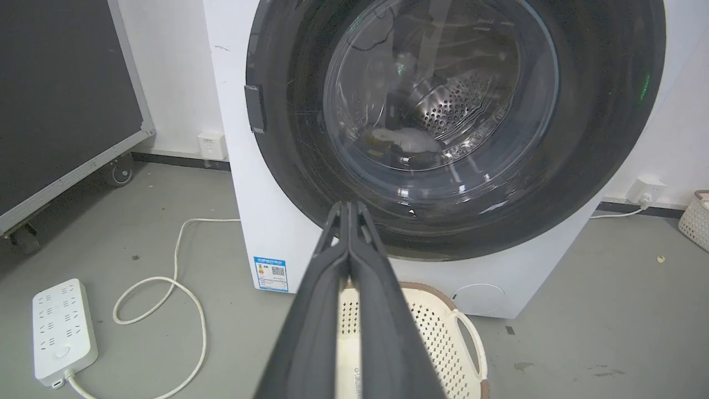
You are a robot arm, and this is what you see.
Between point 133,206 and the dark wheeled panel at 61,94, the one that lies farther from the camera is point 133,206.
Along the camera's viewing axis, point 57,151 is 70 cm out.
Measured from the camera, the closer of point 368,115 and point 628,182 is point 368,115.
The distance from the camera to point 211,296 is 65 cm.
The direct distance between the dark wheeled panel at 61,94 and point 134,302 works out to 59 cm.
